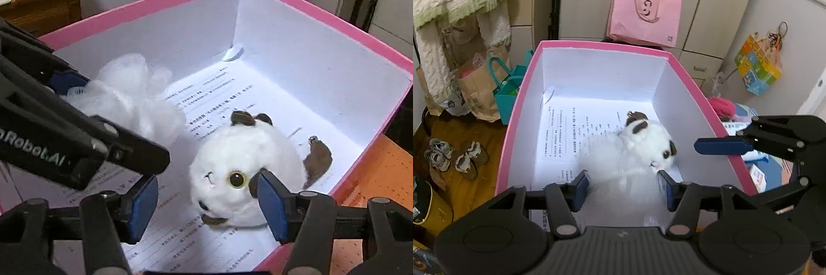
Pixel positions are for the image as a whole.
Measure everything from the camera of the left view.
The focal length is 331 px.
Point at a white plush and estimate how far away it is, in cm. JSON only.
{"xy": [242, 168], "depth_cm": 19.8}
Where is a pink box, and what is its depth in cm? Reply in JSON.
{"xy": [322, 13], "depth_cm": 27.8}
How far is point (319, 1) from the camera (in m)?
1.133
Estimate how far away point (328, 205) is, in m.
0.088
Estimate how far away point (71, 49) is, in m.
0.236
